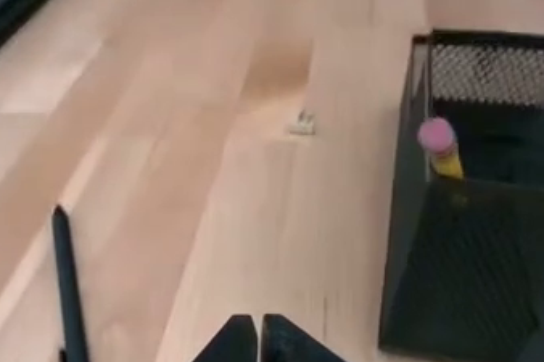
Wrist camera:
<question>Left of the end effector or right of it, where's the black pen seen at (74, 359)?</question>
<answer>left</answer>
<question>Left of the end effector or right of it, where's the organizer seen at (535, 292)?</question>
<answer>right</answer>
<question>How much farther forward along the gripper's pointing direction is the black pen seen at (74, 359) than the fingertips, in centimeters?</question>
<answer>11.3 centimeters</answer>
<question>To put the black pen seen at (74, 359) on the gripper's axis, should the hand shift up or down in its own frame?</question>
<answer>down</answer>
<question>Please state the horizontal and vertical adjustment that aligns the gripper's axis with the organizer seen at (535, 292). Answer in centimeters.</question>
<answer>right: 10.6 centimeters and down: 2.1 centimeters</answer>
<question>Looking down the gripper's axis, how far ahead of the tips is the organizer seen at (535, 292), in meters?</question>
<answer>0.071 meters</answer>
